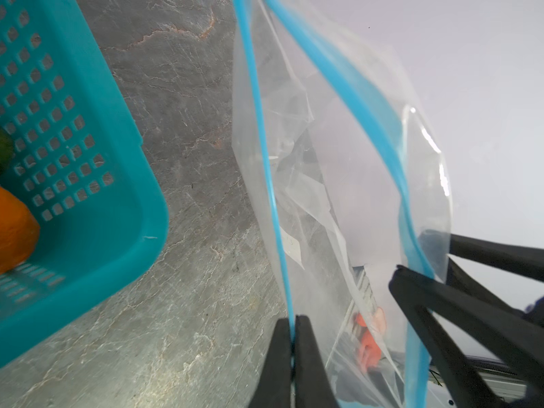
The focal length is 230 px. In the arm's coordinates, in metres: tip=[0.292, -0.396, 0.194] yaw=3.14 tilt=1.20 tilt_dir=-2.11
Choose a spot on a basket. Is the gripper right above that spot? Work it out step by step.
Basket: pixel (35, 80)
Going straight down, the gripper lands at: (115, 330)
Error right in the picture ~ -0.100 m
Error up in the picture ~ 0.120 m
Picture right, in the arm's axes = (cos(yaw), sin(yaw)) = (cos(3.14), sin(3.14)) = (-1.000, 0.002)
Picture up, in the arm's axes = (-sin(yaw), cos(yaw)) = (-0.002, -1.000)
Move = error right * picture right + error up * picture up = -0.100 * (-1.000, 0.002) + 0.120 * (-0.002, -1.000) = (0.100, -0.120) m
Target = tip + move = (0.292, -0.396) + (0.100, -0.120) = (0.392, -0.516) m
Length of the move = sqrt(0.100**2 + (-0.120)**2) = 0.156 m
Lined up (within 0.02 m)? 0.156 >= 0.02, so no
